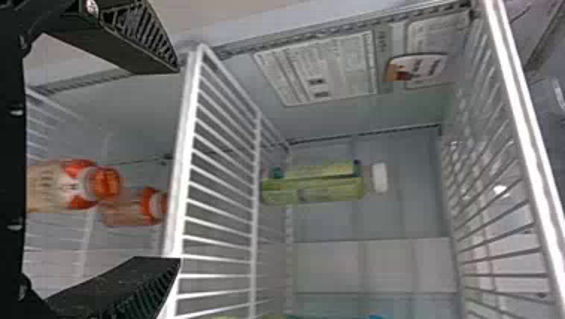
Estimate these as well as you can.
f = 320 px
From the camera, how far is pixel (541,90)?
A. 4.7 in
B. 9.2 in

B

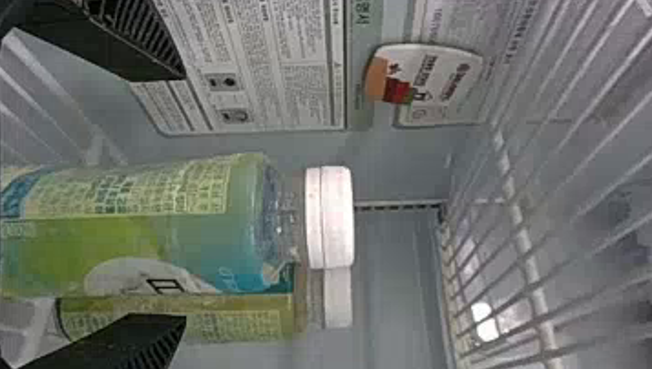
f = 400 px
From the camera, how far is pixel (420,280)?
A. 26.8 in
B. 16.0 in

B

